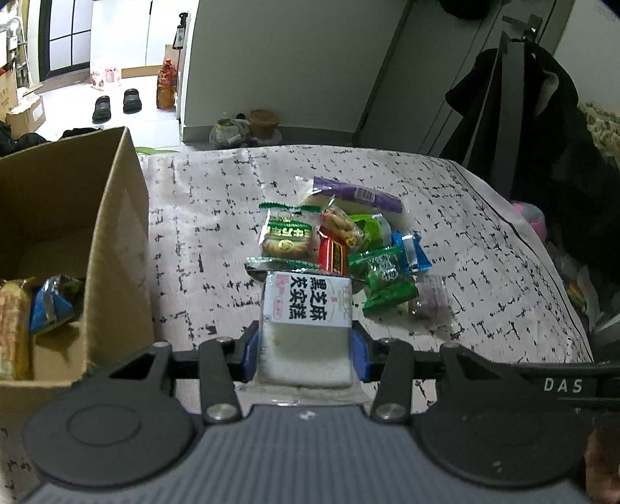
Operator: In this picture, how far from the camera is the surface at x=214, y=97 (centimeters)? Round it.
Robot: ~106 centimeters.
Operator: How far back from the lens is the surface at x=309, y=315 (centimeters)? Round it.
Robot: ~14 centimeters.
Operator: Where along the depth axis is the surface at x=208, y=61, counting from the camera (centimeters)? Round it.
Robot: ~91 centimeters.
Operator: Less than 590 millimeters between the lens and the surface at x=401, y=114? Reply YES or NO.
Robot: NO.
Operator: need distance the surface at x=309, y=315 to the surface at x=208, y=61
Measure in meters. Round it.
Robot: ~1.20 meters.
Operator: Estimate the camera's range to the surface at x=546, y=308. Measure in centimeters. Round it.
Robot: ~30 centimeters.
